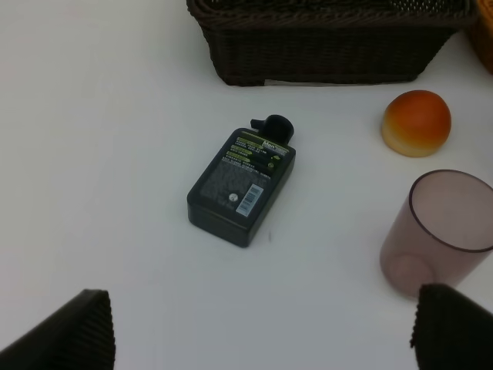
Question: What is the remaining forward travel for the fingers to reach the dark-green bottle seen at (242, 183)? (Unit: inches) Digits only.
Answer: 11

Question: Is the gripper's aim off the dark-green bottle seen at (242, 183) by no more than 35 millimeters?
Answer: No.

